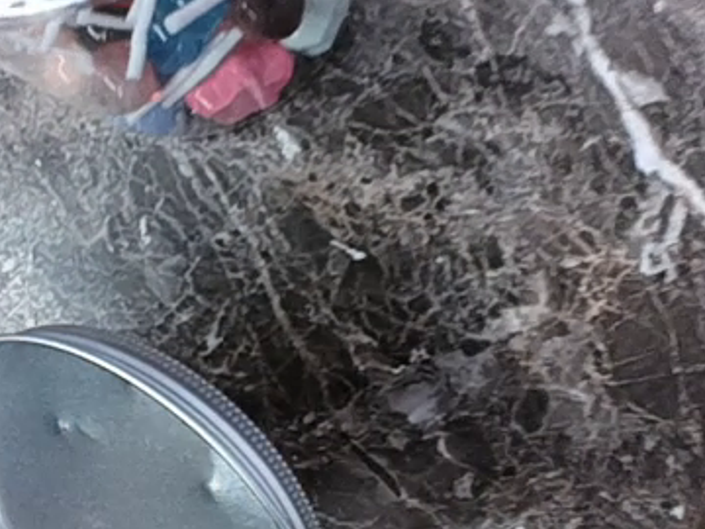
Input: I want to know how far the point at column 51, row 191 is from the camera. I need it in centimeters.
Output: 15.9
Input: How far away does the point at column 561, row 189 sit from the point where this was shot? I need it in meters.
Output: 0.157
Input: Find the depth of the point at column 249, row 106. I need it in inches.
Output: 5.7
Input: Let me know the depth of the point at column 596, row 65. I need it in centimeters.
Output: 15.6
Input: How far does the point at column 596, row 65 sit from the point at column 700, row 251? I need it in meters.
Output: 0.054
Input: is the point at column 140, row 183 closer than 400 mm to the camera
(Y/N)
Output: Y
